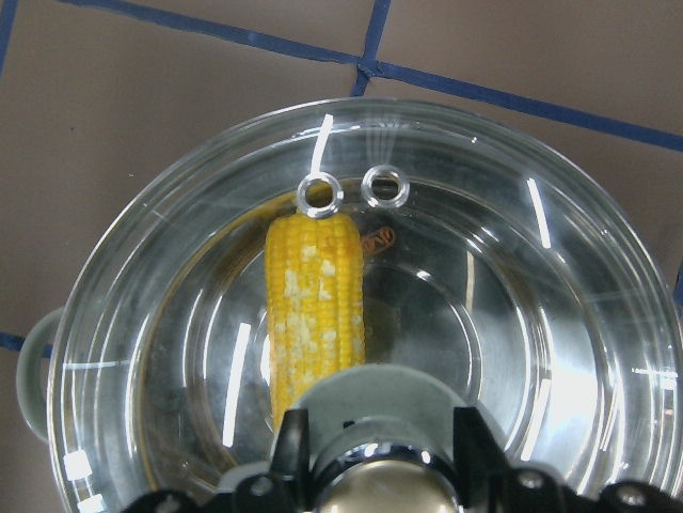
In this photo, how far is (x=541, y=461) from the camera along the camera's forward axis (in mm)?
255

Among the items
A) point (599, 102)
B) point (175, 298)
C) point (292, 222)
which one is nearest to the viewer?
point (175, 298)

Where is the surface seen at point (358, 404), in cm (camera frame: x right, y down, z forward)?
(0.4, 4.5, 15.2)

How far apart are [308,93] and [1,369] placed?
0.29 metres

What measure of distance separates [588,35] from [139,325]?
32.6 cm

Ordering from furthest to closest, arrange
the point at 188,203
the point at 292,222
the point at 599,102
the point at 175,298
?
the point at 599,102
the point at 292,222
the point at 175,298
the point at 188,203

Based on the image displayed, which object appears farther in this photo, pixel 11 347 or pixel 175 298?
pixel 11 347

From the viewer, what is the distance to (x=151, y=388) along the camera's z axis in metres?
0.22

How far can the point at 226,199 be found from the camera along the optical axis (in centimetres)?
19.6

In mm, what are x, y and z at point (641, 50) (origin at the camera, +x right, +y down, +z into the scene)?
(198, -136, 327)

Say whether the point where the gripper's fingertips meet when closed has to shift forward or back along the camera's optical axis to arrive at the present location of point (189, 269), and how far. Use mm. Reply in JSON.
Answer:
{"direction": "forward", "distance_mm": 49}

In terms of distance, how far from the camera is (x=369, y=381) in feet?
0.51

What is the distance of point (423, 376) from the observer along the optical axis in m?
0.16

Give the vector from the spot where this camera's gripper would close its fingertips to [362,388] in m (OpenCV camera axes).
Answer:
(-0.006, -0.017, -0.006)

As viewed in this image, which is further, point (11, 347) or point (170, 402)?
point (11, 347)

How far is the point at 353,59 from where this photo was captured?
0.33 metres

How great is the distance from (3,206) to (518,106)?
0.36m

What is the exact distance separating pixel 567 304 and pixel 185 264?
0.540 ft

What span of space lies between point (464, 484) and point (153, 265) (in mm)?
137

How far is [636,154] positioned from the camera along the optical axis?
329mm

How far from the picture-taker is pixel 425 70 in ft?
1.08

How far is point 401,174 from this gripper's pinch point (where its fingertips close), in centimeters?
10.1

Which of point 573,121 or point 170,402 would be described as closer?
point 170,402

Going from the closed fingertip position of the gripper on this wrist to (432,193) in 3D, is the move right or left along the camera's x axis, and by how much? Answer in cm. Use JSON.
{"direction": "right", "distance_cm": 2.7}

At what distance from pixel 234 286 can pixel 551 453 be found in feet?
0.59

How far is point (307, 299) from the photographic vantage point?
239 millimetres

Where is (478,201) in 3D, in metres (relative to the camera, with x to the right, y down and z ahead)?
(0.056, -0.023, 0.207)
